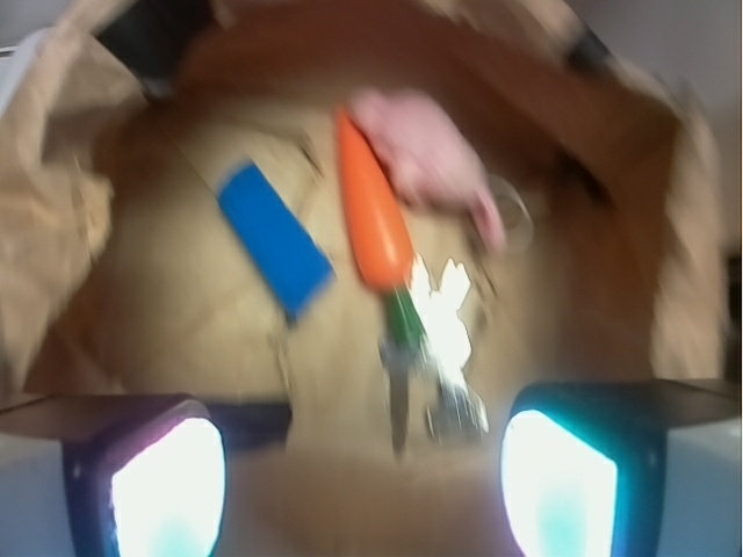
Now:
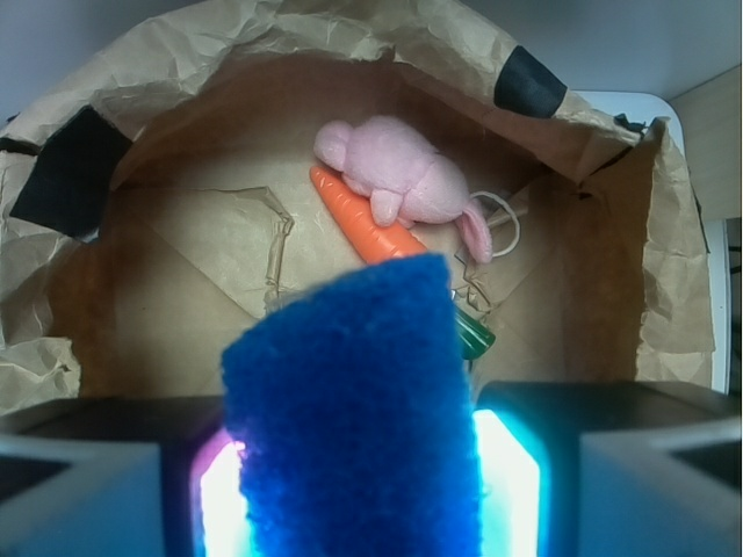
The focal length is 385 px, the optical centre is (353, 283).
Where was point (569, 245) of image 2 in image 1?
[571, 249]
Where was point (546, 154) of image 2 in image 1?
[576, 138]
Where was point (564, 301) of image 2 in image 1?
[561, 302]
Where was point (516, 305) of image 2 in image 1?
[517, 298]
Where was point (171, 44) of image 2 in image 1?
out of view
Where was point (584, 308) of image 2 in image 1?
[579, 309]
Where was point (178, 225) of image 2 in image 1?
[206, 157]
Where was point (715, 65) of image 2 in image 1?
[710, 111]
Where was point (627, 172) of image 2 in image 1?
[652, 148]
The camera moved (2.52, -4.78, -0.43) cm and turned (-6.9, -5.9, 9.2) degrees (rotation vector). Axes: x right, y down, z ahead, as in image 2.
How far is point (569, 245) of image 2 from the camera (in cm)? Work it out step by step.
Match in image 1: (571, 249)
Lens distortion: small
With the camera's turn undone = (571, 249) rotated by (6.9, 5.9, -9.2) degrees = (620, 156)
Shift in y = 156 - 245 = -89 px
Pixels from centre = 156 - 283 = -127 px
Depth = (focal length * move down - pixels from centre * move ahead) / shift = (385 * (-4.78) - (-127) * (-0.43)) / (-89) = (-1840.3 - 54.61) / (-89) = -1894.91 / (-89) = 21.3 cm
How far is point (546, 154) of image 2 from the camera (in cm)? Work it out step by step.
Match in image 1: (576, 138)
Lens distortion: too large to triangulate
Estimated depth ~ 14.7 cm
